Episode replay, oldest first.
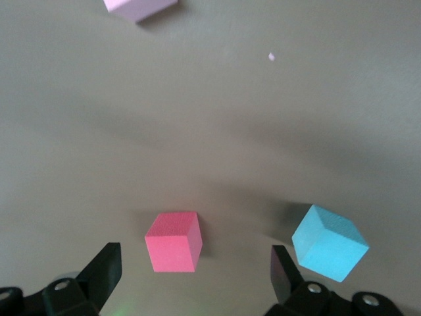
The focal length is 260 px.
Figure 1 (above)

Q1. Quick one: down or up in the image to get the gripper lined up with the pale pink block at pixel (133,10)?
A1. Up

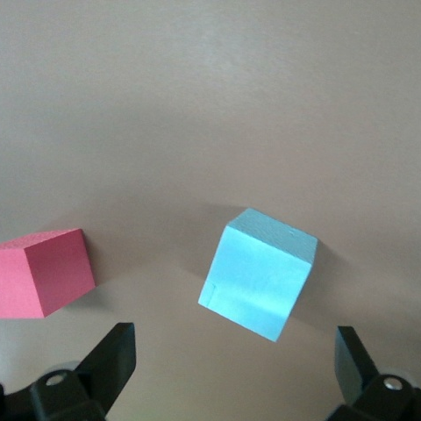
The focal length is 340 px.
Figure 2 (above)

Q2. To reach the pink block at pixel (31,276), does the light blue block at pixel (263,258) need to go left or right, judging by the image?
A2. Left

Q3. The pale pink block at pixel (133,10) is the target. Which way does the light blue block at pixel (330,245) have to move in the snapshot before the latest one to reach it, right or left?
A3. Left

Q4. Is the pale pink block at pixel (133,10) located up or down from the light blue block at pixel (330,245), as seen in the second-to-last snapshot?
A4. Up

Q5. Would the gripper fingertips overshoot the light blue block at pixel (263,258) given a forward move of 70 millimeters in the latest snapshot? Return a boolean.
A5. True

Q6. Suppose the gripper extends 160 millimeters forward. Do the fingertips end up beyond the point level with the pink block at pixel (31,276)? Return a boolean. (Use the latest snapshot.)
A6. True

